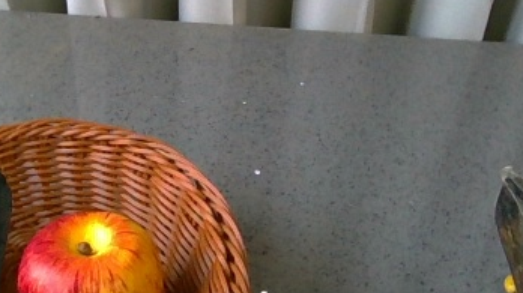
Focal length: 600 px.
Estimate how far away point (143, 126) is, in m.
0.526
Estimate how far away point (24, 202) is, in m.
0.405
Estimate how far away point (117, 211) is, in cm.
40.2
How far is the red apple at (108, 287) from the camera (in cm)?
29.8
